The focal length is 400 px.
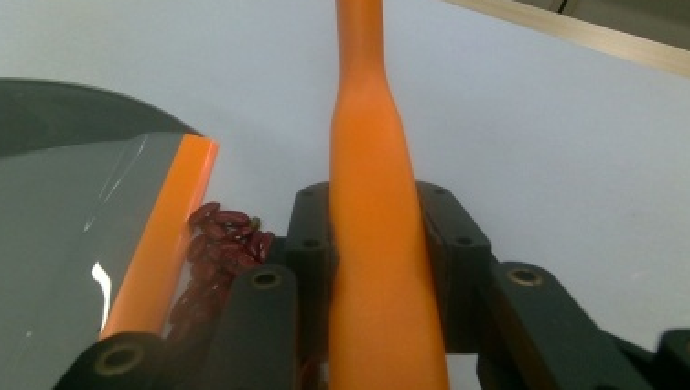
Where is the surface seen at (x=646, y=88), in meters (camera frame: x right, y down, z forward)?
(0.200, -0.071, 0.267)

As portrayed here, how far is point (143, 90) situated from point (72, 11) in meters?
0.120

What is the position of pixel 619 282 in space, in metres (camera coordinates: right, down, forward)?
(0.114, 0.036, 0.167)

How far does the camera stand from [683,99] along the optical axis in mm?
261

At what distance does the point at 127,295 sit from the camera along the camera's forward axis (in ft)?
0.471

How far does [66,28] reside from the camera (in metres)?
0.263

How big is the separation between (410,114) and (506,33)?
0.134 metres

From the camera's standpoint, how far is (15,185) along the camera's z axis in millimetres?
171

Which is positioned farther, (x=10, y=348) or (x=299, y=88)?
(x=299, y=88)

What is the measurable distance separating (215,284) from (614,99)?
26.3cm

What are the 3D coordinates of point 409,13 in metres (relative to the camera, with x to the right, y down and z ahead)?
(0.050, -0.142, 0.311)

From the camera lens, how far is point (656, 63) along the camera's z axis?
33.2 centimetres

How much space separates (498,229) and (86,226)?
177 mm

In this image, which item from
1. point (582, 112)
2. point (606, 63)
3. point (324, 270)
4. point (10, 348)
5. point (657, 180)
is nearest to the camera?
point (324, 270)

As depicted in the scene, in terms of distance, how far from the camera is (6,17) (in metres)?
0.266

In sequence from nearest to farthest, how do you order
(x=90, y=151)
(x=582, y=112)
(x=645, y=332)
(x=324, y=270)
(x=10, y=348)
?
1. (x=324, y=270)
2. (x=10, y=348)
3. (x=645, y=332)
4. (x=90, y=151)
5. (x=582, y=112)

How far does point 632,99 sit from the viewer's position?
25.7 cm

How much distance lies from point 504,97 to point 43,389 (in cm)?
26.0

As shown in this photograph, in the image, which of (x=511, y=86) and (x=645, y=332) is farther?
(x=511, y=86)

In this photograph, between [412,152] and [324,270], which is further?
[412,152]

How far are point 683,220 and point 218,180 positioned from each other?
22.1cm

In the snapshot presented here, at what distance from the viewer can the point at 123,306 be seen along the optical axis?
0.141 m

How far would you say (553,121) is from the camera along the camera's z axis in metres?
0.236
